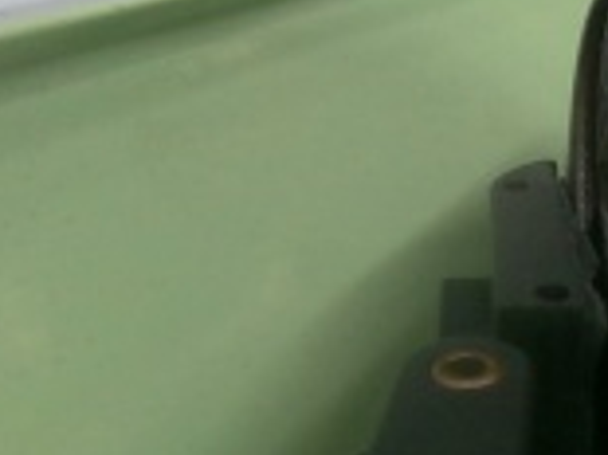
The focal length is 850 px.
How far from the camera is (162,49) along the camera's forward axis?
0.617 feet

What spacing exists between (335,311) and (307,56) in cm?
6.4

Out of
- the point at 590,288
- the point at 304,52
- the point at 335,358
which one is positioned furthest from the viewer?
the point at 304,52

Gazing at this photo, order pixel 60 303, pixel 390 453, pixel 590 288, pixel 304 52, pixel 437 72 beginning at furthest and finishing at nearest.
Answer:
pixel 437 72 > pixel 304 52 > pixel 60 303 > pixel 590 288 > pixel 390 453

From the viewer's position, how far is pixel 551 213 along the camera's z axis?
0.102 metres

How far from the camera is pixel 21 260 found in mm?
158

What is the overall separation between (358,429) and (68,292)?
6.2 centimetres

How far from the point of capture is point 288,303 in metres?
0.181

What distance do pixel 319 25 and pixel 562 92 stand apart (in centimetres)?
9.0

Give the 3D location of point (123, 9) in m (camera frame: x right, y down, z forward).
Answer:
(-0.034, -0.043, 0.176)

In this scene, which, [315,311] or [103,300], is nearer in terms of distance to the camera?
[103,300]

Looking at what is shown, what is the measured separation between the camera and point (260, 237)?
0.184 metres

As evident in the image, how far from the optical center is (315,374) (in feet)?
0.585

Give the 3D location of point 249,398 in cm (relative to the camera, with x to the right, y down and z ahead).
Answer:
(-0.9, 3.2, 16.9)

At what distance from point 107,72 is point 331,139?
2.03 inches

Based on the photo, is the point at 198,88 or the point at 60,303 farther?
the point at 198,88

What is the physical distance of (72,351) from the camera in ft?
0.515

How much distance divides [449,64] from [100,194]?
0.109 meters

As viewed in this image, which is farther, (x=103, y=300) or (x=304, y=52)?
(x=304, y=52)

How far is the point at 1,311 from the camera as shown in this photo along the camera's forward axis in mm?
154

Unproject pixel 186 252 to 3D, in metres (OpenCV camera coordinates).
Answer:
(-0.022, 0.005, 0.174)

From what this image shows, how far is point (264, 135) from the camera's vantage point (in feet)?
0.638

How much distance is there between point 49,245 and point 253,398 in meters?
0.046
